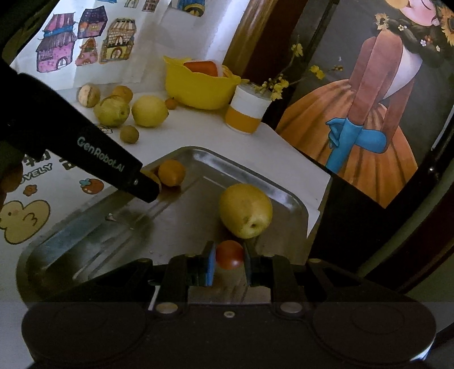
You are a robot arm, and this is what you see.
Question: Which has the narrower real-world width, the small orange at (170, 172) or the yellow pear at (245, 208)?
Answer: small orange

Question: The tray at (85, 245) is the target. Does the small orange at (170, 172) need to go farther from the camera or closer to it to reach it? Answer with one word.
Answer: closer

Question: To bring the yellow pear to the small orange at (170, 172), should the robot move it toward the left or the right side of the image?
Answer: left

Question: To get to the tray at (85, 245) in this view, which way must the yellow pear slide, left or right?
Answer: left

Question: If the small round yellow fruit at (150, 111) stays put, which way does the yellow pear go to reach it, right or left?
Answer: left

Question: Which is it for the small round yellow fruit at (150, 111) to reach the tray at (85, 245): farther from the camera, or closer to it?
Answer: closer

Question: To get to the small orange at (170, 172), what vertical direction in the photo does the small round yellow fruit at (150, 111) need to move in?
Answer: down

